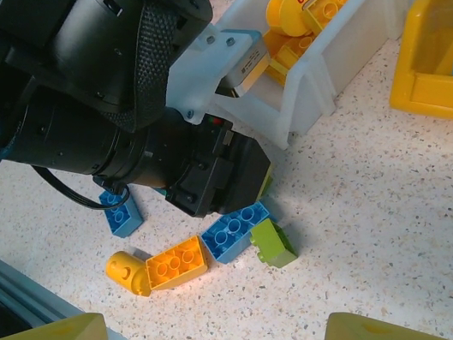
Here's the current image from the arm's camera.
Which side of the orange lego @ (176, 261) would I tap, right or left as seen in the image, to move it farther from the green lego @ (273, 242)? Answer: Right.
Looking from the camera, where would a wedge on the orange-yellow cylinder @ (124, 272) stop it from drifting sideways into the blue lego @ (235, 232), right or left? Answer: Right.
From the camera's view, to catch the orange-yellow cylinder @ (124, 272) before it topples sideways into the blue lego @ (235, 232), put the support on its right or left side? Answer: Right.
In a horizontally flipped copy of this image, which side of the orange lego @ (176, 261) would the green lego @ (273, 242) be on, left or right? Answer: Left.
